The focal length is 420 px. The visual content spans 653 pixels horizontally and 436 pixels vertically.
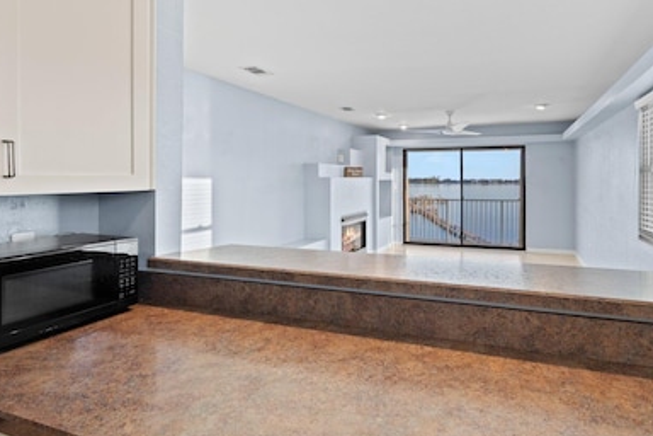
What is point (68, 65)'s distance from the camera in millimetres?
1399

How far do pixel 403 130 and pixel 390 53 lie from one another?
4.97m

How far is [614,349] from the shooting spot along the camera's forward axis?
1.03 m

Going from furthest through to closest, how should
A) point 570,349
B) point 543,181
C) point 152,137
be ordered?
point 543,181, point 152,137, point 570,349

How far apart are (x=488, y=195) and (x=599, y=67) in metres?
5.26

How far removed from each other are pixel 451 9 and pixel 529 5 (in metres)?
0.43

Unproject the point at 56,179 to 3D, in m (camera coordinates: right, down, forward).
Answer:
(-0.80, -0.13, 1.40)

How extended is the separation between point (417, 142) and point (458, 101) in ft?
10.8

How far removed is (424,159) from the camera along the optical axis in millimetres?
8690

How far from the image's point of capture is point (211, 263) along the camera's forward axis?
5.32 ft

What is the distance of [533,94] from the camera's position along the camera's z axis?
4330mm

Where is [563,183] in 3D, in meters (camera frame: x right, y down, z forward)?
(4.37, -0.65, 7.10)

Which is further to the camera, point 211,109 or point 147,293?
point 211,109

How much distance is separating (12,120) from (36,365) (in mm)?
667

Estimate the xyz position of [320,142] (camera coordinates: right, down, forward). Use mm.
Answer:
(-37, -1164, 6267)

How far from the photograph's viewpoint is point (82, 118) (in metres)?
1.46

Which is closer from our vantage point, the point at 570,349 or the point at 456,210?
the point at 570,349

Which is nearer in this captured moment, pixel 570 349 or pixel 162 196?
pixel 570 349

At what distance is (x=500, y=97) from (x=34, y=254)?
4.57 m

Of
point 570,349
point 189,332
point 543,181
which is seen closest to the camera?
point 570,349

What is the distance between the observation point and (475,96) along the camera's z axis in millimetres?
4497

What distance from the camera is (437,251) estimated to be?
7.91m

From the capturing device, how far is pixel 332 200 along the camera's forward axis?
5.86m
